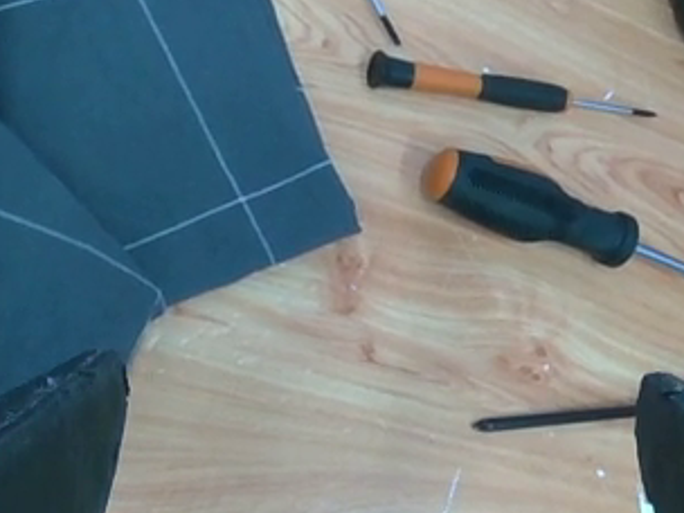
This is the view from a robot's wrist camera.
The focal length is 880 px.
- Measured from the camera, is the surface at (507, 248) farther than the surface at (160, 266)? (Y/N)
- Y
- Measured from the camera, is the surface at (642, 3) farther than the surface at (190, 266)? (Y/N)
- Y
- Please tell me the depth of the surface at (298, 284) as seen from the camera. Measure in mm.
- about 347 mm
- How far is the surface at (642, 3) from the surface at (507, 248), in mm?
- about 152 mm
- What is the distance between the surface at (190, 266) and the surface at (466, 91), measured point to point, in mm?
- about 141 mm
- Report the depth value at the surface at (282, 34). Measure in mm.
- about 361 mm
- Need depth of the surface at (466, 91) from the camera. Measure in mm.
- about 377 mm
